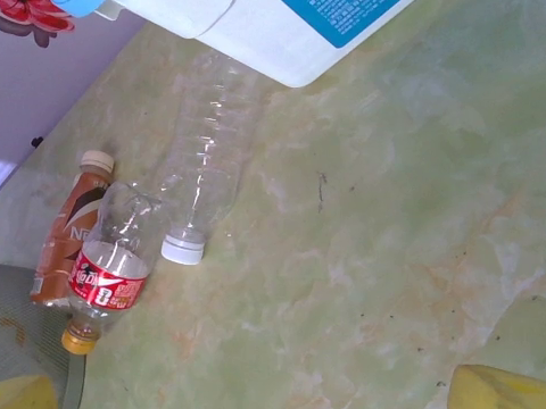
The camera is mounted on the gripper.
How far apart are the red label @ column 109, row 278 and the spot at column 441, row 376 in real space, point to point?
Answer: Straight line: 25.1 cm.
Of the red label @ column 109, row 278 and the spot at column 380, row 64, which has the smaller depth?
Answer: The nearer one is the spot at column 380, row 64.
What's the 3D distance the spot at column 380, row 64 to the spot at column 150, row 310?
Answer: Around 27.0 cm, point to point.
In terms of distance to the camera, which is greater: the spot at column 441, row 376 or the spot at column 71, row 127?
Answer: The spot at column 71, row 127.
